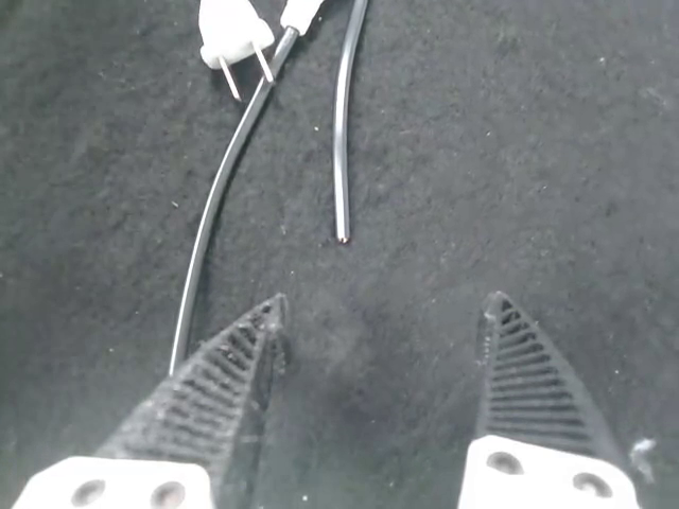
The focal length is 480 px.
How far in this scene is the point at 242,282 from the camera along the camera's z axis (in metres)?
0.157

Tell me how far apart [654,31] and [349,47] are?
4.85 inches

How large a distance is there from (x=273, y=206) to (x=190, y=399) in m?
0.086

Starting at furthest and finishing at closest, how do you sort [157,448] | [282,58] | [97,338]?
[282,58] > [97,338] > [157,448]

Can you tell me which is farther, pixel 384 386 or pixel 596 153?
pixel 596 153

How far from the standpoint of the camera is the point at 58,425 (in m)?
0.144

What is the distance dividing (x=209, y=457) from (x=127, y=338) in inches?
3.35

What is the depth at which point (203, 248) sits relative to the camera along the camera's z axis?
15.7cm

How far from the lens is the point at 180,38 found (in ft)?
0.555

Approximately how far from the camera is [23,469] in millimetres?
141

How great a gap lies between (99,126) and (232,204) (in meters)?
0.051

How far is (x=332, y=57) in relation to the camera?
0.572 ft

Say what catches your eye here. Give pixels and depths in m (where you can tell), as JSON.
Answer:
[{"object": "two-prong plug", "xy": [236, 30], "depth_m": 0.156}, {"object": "thin black wire", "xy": [342, 139]}]

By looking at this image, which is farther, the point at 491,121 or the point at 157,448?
the point at 491,121

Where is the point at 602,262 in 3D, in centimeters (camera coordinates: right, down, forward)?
(9.4, 0.5, 17.0)

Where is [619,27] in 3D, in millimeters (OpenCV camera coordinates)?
(111, -86, 188)

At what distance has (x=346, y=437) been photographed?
0.152 m

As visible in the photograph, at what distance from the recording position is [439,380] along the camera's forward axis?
158 millimetres
